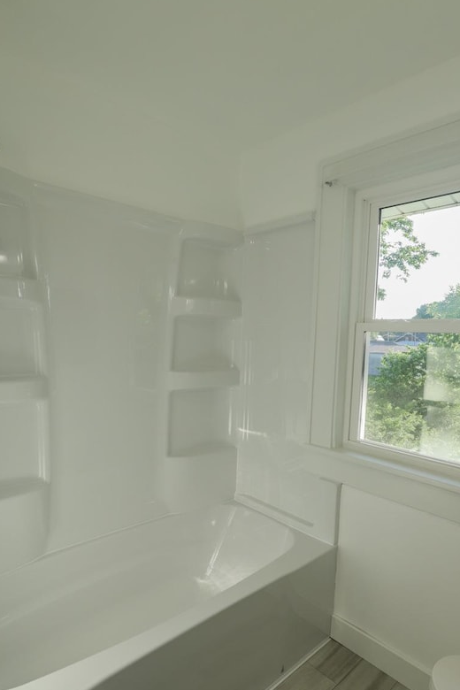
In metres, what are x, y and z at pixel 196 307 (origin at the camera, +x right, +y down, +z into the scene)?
(-0.17, -0.19, 2.06)

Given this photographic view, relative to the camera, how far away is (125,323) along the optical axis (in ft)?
6.28

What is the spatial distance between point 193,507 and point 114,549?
0.45 meters

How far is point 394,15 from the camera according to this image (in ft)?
4.13

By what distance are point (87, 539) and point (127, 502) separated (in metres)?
0.24

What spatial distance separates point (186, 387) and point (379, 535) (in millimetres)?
1115

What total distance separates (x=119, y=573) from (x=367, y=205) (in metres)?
2.08

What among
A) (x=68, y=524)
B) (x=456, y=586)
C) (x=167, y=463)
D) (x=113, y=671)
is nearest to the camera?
(x=113, y=671)

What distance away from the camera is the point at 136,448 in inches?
78.1

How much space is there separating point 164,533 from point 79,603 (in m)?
0.49

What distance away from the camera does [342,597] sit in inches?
71.3

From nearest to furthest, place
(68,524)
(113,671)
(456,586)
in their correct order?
(113,671) < (456,586) < (68,524)

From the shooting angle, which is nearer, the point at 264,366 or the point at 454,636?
the point at 454,636

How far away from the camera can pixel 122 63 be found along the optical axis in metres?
1.53

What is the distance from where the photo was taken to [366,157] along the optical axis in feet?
5.52

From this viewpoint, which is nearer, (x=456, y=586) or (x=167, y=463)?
(x=456, y=586)

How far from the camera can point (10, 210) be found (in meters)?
1.56

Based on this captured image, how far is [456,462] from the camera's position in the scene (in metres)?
1.57

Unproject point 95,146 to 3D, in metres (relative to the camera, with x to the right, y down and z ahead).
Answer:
(-0.59, -0.86, 1.75)

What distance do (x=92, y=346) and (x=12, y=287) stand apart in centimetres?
42

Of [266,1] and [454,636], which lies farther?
[454,636]

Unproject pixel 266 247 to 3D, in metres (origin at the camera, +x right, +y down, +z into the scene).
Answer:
(0.20, -0.52, 2.16)

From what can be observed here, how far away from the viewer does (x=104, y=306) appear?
1842 millimetres
